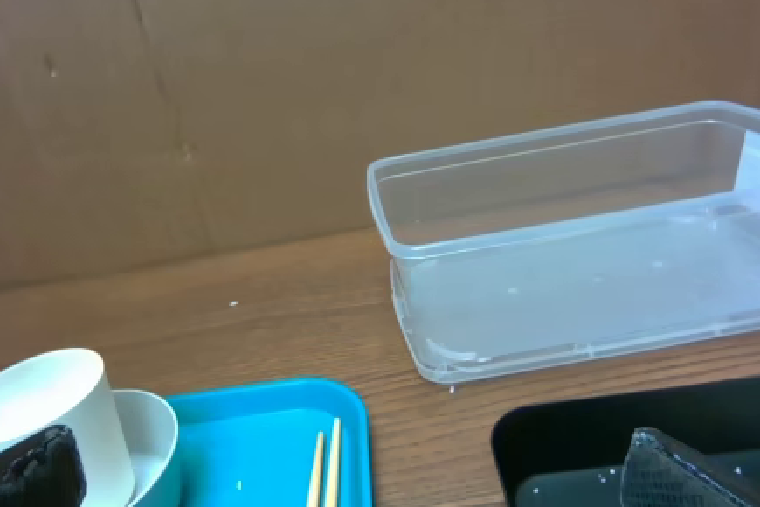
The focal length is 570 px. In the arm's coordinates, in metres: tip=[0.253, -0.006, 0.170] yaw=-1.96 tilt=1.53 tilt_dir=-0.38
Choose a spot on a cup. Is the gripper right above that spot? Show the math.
Cup: pixel (49, 390)
Spot straight below the gripper: below the picture
Offset right in the picture ≈ -0.176 m
Offset up in the picture ≈ 0.157 m
Picture right, in the arm's axes = (cos(yaw), sin(yaw)) = (cos(-1.96), sin(-1.96)) = (-0.379, -0.925)
Picture up, in the arm's axes = (-sin(yaw), cos(yaw)) = (0.925, -0.379)
Move = offset right × picture right + offset up × picture up = -0.176 × (-0.379, -0.925) + 0.157 × (0.925, -0.379) = (0.212, 0.103) m
Target = tip + move = (0.253, -0.006) + (0.212, 0.103) = (0.465, 0.097) m
Length of the move = √(0.212² + 0.103²) = 0.236 m
Lined up (within 0.02 m)? 0.236 ≥ 0.02, so no
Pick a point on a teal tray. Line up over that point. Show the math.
Teal tray: pixel (252, 425)
Spot straight below the gripper: below the picture
Offset right in the picture ≈ -0.099 m
Offset up in the picture ≈ 0.210 m
Picture right, in the arm's axes = (cos(yaw), sin(yaw)) = (cos(-1.96), sin(-1.96)) = (-0.379, -0.925)
Picture up, in the arm's axes = (-sin(yaw), cos(yaw)) = (0.925, -0.379)
Move = offset right × picture right + offset up × picture up = -0.099 × (-0.379, -0.925) + 0.210 × (0.925, -0.379) = (0.232, 0.012) m
Target = tip + move = (0.253, -0.006) + (0.232, 0.012) = (0.485, 0.006) m
Length of the move = √(0.232² + 0.012²) = 0.232 m
Lined up before moving (within 0.02 m)? 0.232 ≥ 0.02, so no
